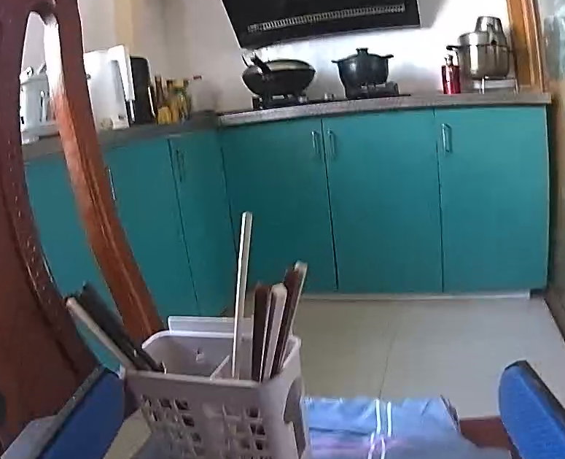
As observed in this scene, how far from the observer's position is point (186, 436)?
1.136 feet

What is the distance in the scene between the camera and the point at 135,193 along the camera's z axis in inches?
50.24

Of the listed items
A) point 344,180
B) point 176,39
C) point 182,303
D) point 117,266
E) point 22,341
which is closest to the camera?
point 22,341

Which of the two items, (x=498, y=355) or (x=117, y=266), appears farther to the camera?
(x=498, y=355)

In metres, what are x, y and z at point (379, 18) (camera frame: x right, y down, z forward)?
(0.433, -0.976, 1.880)

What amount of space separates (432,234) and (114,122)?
3.895 feet

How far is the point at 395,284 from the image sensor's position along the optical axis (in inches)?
68.44

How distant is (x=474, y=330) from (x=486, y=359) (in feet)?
0.625

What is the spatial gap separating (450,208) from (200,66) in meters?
1.474

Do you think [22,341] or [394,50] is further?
[394,50]

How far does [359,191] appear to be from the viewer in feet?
5.524

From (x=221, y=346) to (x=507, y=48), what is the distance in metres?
1.918

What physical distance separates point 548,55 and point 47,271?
170.6cm

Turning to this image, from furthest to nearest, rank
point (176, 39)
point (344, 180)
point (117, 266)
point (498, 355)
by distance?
1. point (176, 39)
2. point (344, 180)
3. point (498, 355)
4. point (117, 266)

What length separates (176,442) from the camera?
0.354 metres

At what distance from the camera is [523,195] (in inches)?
58.53

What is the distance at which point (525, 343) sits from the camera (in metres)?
1.284

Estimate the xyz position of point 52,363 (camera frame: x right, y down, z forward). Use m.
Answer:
(-0.215, 0.122, 0.364)

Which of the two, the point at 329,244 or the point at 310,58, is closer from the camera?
the point at 329,244

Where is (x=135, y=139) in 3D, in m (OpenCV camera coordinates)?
(-0.442, -0.269, 1.286)

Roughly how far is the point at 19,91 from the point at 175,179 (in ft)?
3.644

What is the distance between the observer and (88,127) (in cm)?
45.6

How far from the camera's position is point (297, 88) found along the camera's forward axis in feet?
6.119
